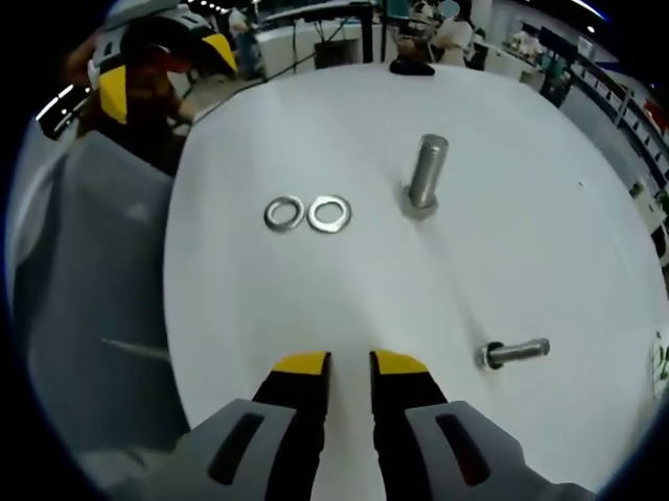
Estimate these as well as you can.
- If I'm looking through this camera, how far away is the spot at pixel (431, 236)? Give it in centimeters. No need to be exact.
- About 16 centimeters from the camera.
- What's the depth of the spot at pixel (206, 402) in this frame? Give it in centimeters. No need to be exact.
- It's 11 centimeters away.
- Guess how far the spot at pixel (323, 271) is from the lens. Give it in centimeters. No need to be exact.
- About 16 centimeters from the camera.
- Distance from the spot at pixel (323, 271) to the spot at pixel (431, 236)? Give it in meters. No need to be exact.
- ~0.09 meters
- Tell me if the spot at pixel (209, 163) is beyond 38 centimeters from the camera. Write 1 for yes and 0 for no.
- 0
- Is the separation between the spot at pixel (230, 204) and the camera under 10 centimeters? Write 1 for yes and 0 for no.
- 0
